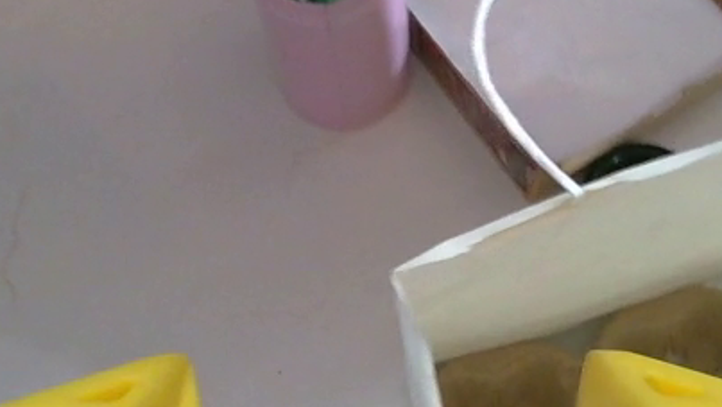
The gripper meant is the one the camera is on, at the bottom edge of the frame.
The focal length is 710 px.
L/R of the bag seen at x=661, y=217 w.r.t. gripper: right
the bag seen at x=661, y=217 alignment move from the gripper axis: right: 12 cm, then down: 9 cm
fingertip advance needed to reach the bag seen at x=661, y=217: 18 cm
